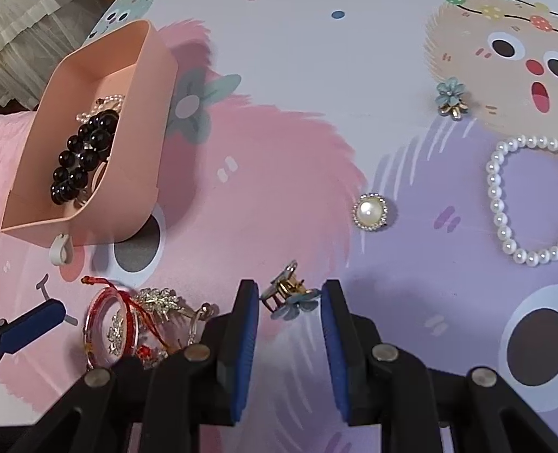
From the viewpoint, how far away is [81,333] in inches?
7.96

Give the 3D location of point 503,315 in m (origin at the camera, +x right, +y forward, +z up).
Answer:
(0.111, 0.133, -0.046)

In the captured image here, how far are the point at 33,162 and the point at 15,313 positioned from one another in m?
0.143

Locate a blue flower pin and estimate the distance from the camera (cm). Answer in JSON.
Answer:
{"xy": [451, 98], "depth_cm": 16.2}

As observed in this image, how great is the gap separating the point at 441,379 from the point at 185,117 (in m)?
0.224

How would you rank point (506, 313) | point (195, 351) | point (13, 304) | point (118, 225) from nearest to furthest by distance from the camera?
1. point (195, 351)
2. point (506, 313)
3. point (118, 225)
4. point (13, 304)

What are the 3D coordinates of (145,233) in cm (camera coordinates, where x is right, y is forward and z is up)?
(-8.8, 20.7, -0.6)

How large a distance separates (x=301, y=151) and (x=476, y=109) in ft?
0.367

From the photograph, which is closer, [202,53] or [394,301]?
[394,301]

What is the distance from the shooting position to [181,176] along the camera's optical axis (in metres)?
0.212

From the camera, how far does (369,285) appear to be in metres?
0.159

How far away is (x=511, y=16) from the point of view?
17.4cm

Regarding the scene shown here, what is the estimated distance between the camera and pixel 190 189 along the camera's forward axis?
0.676 ft

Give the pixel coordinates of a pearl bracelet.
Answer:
[535, 204]

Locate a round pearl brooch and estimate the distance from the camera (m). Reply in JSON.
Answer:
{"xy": [372, 212], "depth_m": 0.166}

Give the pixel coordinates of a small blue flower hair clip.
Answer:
(295, 300)

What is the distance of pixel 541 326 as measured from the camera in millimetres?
124

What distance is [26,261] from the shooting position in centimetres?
24.4

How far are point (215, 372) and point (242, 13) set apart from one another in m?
0.281

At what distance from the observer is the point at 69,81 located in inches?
10.13

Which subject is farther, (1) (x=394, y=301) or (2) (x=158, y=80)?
(2) (x=158, y=80)
